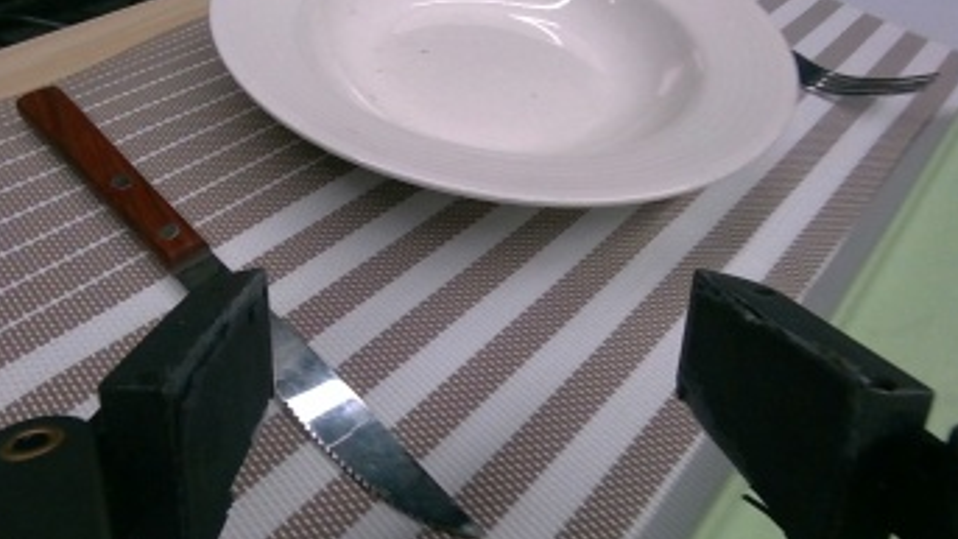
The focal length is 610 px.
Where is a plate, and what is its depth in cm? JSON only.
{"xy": [504, 60], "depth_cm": 25.3}
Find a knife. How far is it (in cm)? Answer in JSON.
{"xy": [325, 400], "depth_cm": 15.6}
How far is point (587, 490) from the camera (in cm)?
14.8
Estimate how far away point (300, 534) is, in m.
0.136
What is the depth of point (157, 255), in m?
0.178
